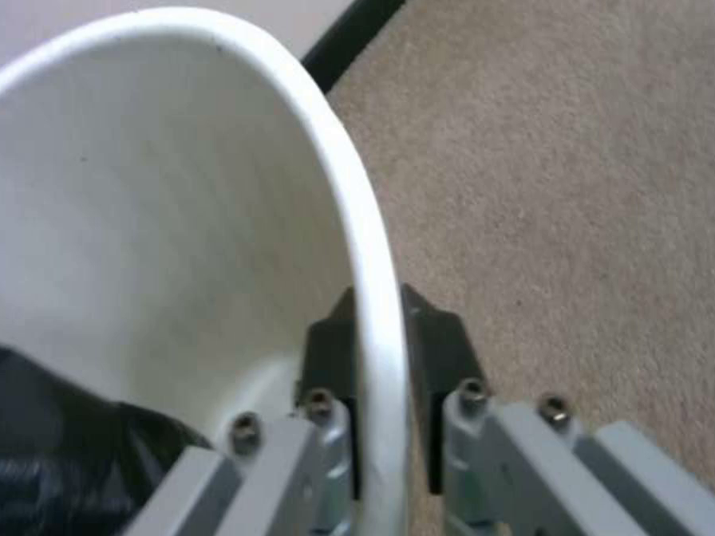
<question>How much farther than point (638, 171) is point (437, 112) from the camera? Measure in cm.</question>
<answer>8.9 cm</answer>
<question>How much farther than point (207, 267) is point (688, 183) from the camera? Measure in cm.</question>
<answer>12.2 cm</answer>
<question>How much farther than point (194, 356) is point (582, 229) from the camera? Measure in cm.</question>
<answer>11.2 cm</answer>
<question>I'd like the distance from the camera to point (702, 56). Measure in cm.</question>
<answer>41.3 cm</answer>
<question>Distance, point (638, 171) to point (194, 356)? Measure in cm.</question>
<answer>42.1 cm</answer>
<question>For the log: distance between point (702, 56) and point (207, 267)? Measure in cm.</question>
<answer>51.3 cm</answer>
